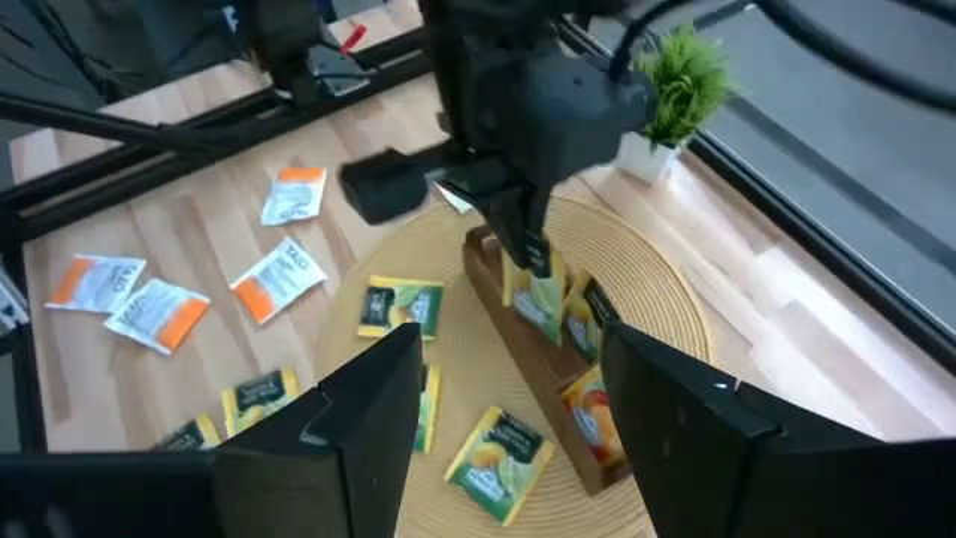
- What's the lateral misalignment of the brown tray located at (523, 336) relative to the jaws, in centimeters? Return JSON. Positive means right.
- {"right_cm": 3.1}
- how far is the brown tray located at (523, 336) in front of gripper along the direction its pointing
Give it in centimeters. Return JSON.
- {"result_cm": 27.8}
